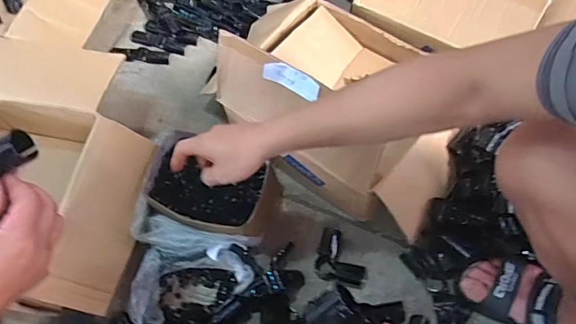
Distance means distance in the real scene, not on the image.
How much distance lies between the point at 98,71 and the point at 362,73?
479mm

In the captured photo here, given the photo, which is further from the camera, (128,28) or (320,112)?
(128,28)

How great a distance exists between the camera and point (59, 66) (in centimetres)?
84.4

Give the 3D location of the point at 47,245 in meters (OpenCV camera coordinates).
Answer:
(-0.216, 0.075, 0.418)

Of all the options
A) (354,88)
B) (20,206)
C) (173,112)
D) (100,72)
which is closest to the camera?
(20,206)

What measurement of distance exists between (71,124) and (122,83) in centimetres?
15.6

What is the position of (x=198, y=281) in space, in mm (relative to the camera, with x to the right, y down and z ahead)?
(-151, 203, 790)

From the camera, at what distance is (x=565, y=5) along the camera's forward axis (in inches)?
30.91

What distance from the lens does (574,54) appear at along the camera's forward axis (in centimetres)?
34.2

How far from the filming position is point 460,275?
29.63 inches

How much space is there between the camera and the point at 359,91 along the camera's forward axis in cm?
47.4

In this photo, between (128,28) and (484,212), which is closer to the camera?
(484,212)

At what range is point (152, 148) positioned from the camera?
0.829m

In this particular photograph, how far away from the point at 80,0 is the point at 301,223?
2.072ft

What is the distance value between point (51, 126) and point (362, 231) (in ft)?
2.010

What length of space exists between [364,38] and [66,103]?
0.540 metres

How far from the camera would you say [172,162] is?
623 mm

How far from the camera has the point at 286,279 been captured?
0.757 metres

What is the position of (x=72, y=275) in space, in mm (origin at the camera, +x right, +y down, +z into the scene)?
(-331, 174, 716)

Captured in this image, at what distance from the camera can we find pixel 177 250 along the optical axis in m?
0.763

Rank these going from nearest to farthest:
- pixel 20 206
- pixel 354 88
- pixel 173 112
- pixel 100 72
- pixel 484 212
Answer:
pixel 20 206, pixel 354 88, pixel 484 212, pixel 100 72, pixel 173 112

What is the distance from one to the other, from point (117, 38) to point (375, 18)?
1.856 feet

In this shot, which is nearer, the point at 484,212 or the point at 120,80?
the point at 484,212
